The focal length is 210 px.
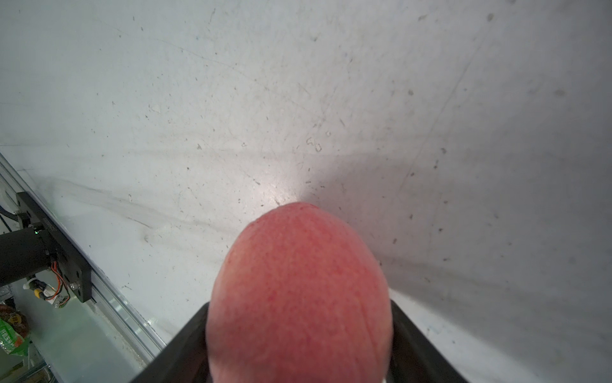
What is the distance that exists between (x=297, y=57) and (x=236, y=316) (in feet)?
0.334

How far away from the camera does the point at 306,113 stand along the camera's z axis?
4.10 inches

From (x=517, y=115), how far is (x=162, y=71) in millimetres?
187

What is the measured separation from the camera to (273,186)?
122 millimetres

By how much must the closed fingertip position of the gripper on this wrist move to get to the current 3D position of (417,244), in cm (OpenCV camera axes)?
(5.3, -2.8, 0.0)

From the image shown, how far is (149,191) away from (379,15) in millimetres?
195

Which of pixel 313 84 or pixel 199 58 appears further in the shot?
pixel 199 58

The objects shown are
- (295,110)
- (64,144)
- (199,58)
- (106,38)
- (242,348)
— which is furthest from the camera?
(64,144)

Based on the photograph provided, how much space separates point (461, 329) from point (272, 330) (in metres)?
0.089

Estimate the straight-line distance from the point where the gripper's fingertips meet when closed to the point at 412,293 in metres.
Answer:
0.054

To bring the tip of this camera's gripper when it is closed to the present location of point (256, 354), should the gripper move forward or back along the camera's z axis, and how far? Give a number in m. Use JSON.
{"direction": "back", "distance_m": 0.036}

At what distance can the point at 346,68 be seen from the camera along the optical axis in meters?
0.092

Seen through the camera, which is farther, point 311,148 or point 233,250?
point 311,148

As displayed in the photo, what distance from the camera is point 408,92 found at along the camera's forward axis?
84 mm

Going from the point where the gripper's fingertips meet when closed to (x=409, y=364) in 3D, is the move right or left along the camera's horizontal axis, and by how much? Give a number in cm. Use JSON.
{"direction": "right", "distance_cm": 3.7}

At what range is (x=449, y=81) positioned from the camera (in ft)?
0.256

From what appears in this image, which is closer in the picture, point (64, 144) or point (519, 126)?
point (519, 126)

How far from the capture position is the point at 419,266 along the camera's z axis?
0.097 m

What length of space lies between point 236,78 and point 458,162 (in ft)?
0.369

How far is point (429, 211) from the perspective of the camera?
0.090 metres

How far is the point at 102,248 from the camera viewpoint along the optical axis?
0.253m

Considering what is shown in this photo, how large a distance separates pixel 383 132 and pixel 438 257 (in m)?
0.056

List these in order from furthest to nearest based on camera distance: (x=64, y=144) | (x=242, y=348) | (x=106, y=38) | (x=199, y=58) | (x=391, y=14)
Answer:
(x=64, y=144) > (x=106, y=38) > (x=199, y=58) > (x=391, y=14) > (x=242, y=348)

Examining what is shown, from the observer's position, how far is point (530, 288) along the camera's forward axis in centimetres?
8.1

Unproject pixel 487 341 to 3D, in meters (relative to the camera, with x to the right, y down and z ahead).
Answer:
(0.081, 0.060, 0.091)

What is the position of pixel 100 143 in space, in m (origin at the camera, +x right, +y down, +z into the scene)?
(-0.186, -0.042, 0.201)

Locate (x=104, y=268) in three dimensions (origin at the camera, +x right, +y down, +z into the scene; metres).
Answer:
(-0.239, 0.089, 0.265)
